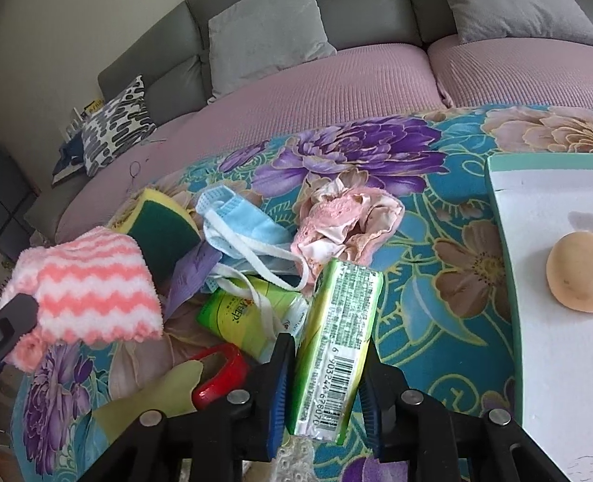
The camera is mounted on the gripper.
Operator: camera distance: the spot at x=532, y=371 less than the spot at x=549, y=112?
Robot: Yep.
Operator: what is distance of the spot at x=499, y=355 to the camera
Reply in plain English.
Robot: The spot at x=499, y=355 sits about 11.1 centimetres away.
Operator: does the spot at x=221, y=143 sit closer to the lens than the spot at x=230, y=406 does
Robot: Nope.
